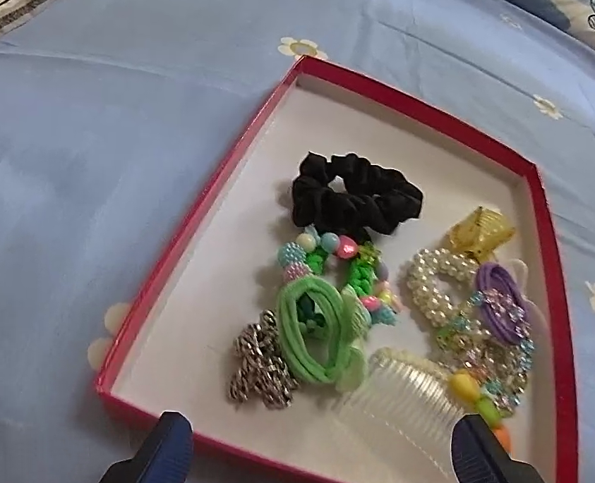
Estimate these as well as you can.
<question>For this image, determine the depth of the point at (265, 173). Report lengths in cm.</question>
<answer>26.0 cm.</answer>
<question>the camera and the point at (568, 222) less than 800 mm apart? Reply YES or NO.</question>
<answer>YES.</answer>
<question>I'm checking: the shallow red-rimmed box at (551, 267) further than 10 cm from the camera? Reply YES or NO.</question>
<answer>YES.</answer>
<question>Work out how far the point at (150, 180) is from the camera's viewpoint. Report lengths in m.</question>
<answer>Depth: 0.235 m.</answer>
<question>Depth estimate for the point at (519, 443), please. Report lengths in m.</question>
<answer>About 0.187 m.</answer>
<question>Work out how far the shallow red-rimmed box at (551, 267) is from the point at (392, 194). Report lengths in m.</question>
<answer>Close to 0.125 m.</answer>
